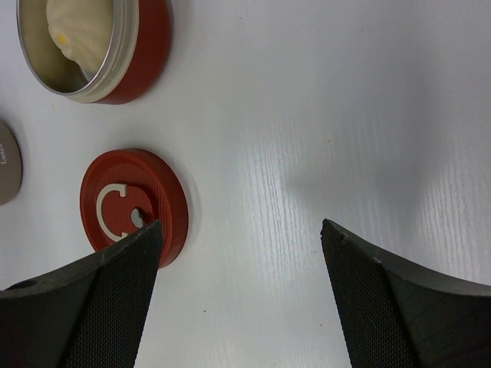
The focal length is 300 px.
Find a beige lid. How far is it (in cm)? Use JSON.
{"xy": [11, 162], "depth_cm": 33.9}
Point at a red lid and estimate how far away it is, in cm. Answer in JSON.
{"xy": [128, 183], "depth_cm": 26.5}
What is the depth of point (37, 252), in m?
0.371
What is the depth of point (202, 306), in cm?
26.3
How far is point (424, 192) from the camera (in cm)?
17.4
